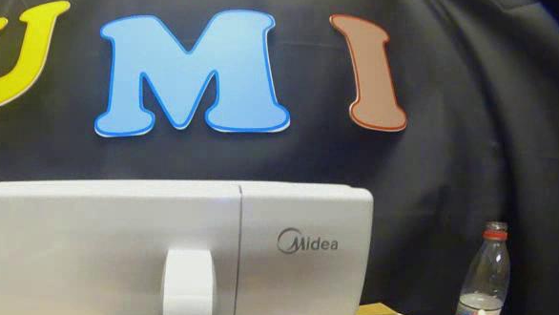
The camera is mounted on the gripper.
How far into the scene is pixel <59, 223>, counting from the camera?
11.7 centimetres
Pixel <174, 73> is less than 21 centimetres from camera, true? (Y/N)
N
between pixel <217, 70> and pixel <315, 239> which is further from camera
pixel <217, 70>
